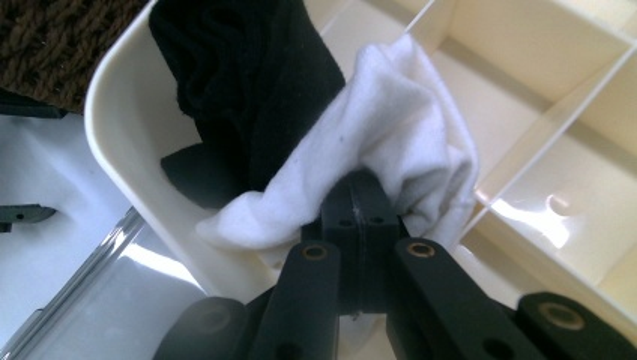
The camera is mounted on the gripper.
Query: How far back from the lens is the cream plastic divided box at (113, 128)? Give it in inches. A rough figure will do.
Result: about 4 in
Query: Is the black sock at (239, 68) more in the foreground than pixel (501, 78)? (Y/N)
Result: Y
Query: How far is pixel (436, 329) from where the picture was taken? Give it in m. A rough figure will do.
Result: about 0.05 m
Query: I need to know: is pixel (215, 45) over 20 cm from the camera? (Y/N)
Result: N
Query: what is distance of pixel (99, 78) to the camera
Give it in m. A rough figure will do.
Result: about 0.10 m
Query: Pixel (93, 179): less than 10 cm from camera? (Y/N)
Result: N
